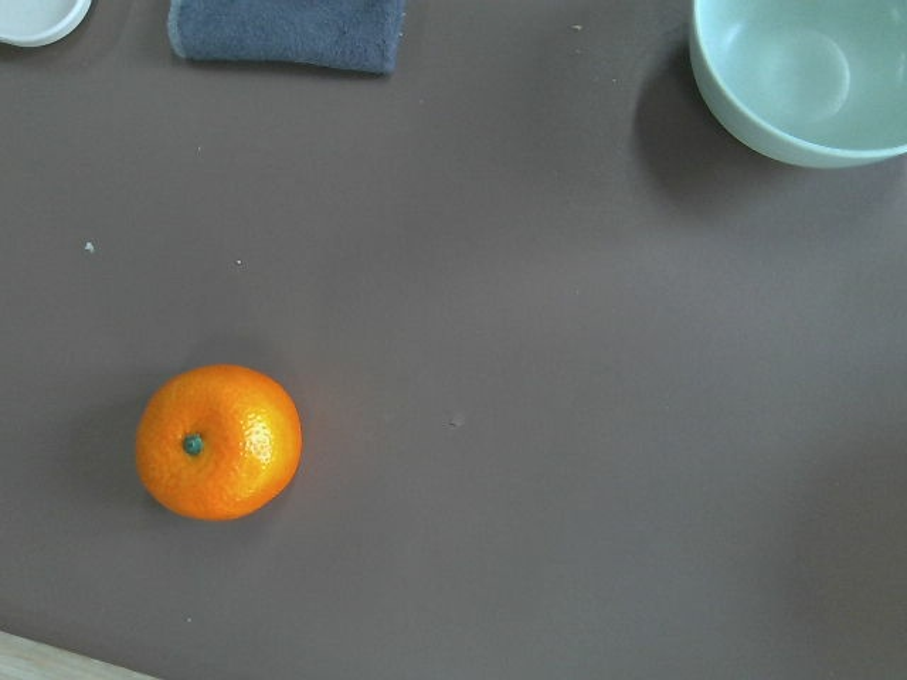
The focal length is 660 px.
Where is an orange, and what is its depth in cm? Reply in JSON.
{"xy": [220, 441], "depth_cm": 28.2}
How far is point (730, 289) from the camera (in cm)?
32.7
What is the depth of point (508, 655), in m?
0.313
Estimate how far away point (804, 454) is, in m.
0.315
